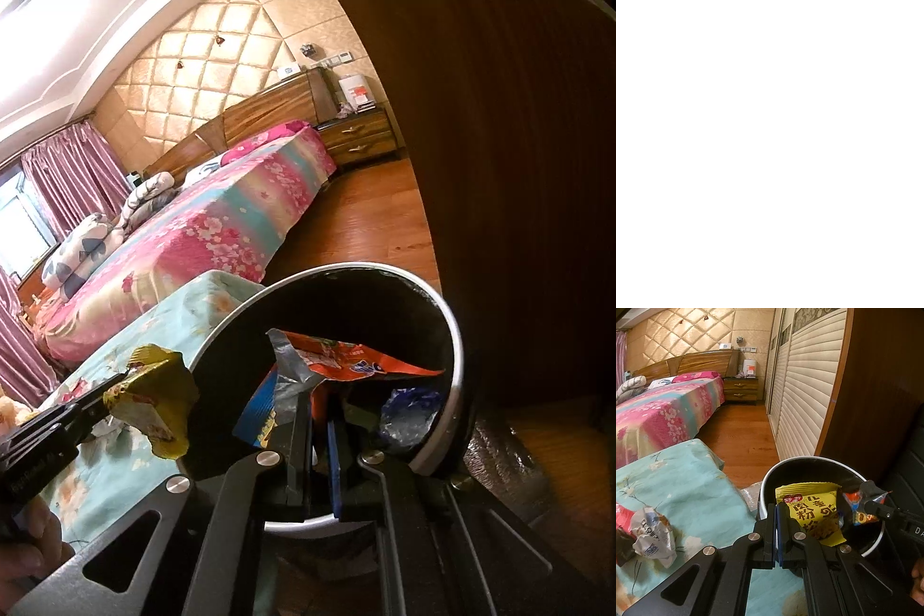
(1) How much is the distance from the teal bedspread at pixel (679, 479) to pixel (740, 400)? In inches, please.
Solution: 74.0 inches.
(2) depth check: the teal bedspread at pixel (679, 479) vs pixel (754, 380), which is farther
Solution: Pixel (754, 380).
(3) From the camera, how far is pixel (812, 414)? In inches, please.
Solution: 19.9 inches.
(4) How far apart are pixel (754, 380) and pixel (794, 535) in real space, point to point? In inches, please.
Solution: 81.2 inches.
(5) closest to cam between pixel (751, 452) and pixel (740, 400)?
Solution: Pixel (751, 452).
(6) How far back from the lens is pixel (792, 587)? In inches, please.
Solution: 4.5 inches.
(7) What's the depth to pixel (794, 535)? In inches, please.
Solution: 3.0 inches.
(8) Could you work out the distance between pixel (788, 401) and pixel (812, 414)? In inches, please.
Solution: 15.6 inches.
